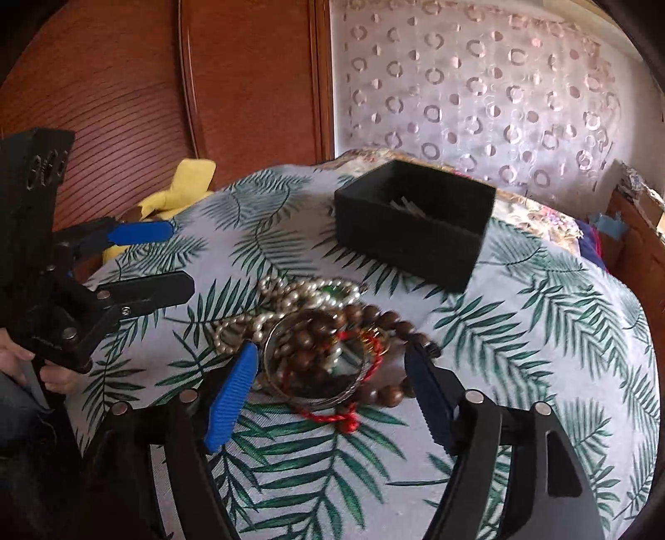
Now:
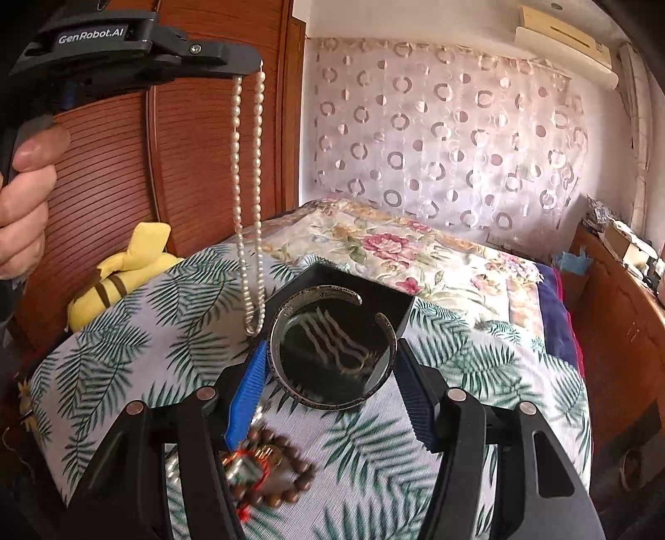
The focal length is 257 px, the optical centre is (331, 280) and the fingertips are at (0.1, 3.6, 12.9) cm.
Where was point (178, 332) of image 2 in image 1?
[243, 232]
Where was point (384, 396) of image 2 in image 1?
[483, 281]
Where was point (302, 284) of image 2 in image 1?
[382, 177]
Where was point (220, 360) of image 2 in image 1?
[297, 250]
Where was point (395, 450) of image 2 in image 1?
[505, 332]
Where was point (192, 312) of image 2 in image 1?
[257, 215]
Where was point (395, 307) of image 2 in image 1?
[480, 197]
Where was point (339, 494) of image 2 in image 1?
[462, 379]
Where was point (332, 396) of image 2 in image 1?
[433, 278]
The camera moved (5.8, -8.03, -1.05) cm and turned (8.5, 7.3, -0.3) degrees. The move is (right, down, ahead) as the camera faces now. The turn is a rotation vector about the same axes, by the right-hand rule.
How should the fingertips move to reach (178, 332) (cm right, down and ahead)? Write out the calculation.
Same point in image 1: (243, 232)
Lens distortion: too large to triangulate
Estimated depth ~ 27.6 cm
Right of the camera ~ -19.2 cm
Down from the camera ~ 6.6 cm
Offset = (right, down, depth) - fingertips = (-19.2, 6.6, 27.6) - (0.1, 3.6, 12.9) = (-19.3, 3.0, 14.7) cm
Is that point where the fingertips would close? no
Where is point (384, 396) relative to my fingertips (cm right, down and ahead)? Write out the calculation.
Same point in image 1: (483, 281)
Lens distortion: too large to triangulate
Estimated depth ~ 22.5 cm
Right of the camera ~ 5.0 cm
Down from the camera ~ 11.1 cm
Offset = (right, down, depth) - fingertips = (5.0, 11.1, 22.5) - (0.1, 3.6, 12.9) = (4.9, 7.5, 9.6) cm
Is that point where the fingertips would close? no
